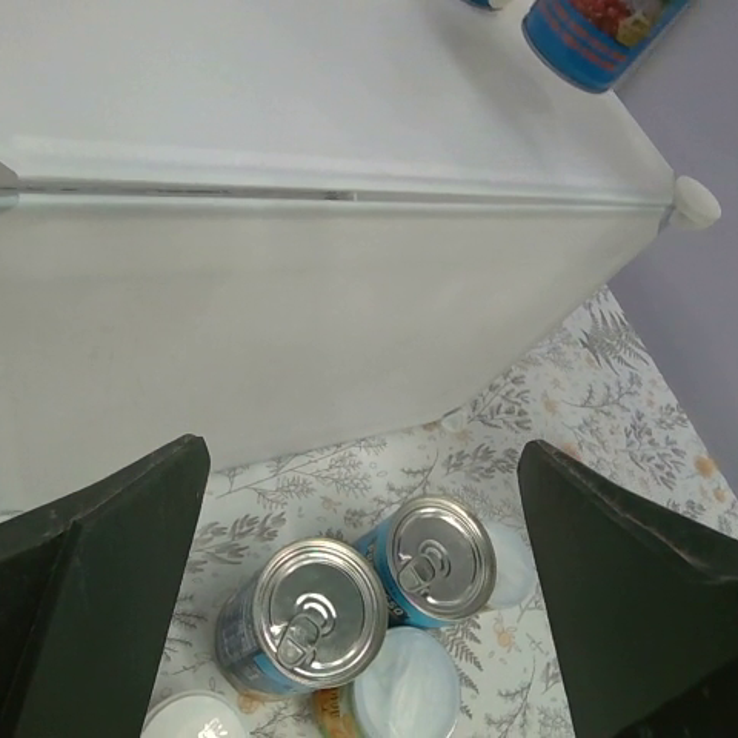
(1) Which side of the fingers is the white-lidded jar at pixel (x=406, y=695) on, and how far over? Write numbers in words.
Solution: Right one inch.
